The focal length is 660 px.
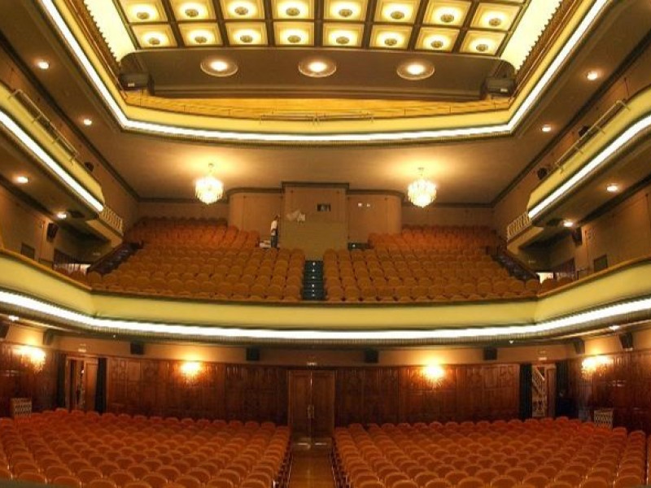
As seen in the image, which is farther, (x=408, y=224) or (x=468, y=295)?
(x=408, y=224)

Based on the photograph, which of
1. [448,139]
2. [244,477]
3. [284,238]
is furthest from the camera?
[284,238]

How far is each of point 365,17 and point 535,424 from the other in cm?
882

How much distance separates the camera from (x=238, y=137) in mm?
15695

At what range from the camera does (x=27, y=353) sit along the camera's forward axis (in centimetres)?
1240

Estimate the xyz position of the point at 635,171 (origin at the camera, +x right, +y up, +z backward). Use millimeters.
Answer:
(5313, 1250, -11250)

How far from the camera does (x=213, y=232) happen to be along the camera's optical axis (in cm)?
1883

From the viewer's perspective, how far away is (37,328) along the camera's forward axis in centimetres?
1256

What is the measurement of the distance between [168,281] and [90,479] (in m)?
7.72

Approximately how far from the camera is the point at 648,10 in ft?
33.1

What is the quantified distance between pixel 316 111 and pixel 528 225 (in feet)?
20.6

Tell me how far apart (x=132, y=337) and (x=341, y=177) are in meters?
8.06

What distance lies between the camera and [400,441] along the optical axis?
33.0 ft

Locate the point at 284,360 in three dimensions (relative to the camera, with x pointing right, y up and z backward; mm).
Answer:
(-854, -2428, -13633)

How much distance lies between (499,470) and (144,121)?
36.4ft

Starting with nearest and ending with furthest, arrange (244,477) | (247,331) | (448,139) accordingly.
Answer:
(244,477) < (247,331) < (448,139)

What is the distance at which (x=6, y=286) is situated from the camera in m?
8.76

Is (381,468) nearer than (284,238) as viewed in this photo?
Yes

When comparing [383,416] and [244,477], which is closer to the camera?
[244,477]

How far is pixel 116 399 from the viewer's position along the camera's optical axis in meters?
13.7

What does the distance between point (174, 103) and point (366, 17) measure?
5114mm

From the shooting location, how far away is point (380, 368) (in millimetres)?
13805

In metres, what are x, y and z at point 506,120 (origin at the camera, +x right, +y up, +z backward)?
(4.08, 2.78, -14.79)
